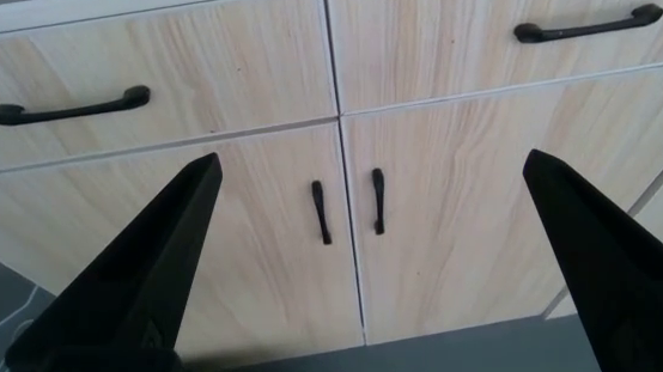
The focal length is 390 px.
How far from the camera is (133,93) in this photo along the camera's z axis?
34.3 centimetres

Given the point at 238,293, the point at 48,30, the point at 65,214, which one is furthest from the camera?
the point at 238,293

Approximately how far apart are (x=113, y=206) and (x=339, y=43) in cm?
34.5

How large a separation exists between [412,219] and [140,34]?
429 millimetres

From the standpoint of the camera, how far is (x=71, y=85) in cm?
33.5

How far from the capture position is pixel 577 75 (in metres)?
0.415

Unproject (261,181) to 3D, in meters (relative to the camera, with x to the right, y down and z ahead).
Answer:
(-0.087, -0.006, 0.489)

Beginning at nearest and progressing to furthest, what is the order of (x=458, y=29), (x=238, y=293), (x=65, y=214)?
(x=458, y=29) → (x=65, y=214) → (x=238, y=293)

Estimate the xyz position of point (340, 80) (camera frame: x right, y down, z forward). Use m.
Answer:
(0.008, -0.103, 0.383)

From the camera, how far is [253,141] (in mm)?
433

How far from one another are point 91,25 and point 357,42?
0.209 metres

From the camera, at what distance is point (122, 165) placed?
0.430 meters

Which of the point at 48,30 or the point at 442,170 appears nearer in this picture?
the point at 48,30

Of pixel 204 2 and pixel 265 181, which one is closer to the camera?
pixel 204 2

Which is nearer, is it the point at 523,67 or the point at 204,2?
the point at 204,2

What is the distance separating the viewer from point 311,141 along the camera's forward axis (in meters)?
0.448

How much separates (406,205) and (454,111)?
16.8 centimetres

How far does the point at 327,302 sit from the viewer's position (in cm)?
79.0

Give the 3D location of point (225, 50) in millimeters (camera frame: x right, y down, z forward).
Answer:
(-90, -114, 332)

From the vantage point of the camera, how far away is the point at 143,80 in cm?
34.2

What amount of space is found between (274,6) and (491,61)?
22.8 centimetres

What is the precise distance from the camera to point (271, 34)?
0.327 meters

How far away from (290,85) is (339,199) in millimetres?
201
